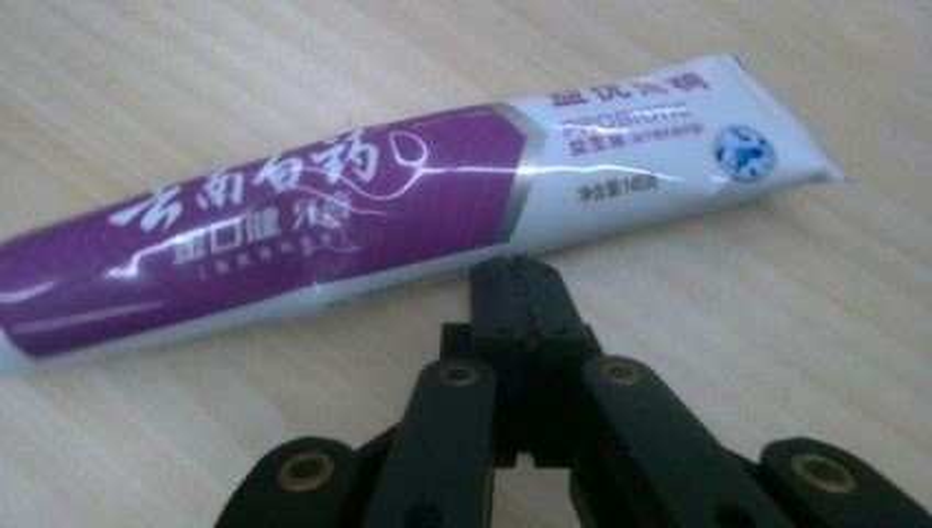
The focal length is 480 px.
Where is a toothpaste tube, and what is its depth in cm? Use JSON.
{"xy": [374, 210], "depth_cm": 10.4}
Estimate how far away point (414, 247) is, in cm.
10.7
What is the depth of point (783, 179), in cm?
11.1
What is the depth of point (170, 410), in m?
0.125
